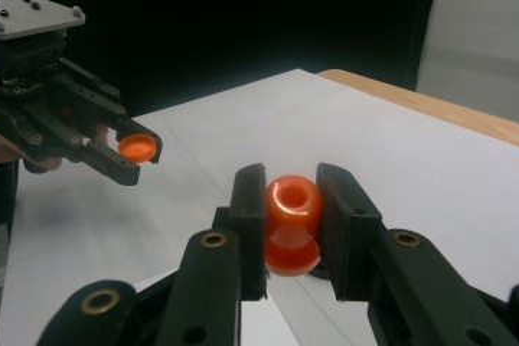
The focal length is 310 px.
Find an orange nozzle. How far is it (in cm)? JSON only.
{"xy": [137, 146], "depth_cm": 22.9}
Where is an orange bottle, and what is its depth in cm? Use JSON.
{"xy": [283, 257], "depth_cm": 9.4}
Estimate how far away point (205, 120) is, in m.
0.474
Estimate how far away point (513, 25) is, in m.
1.296
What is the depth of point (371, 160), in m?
0.348
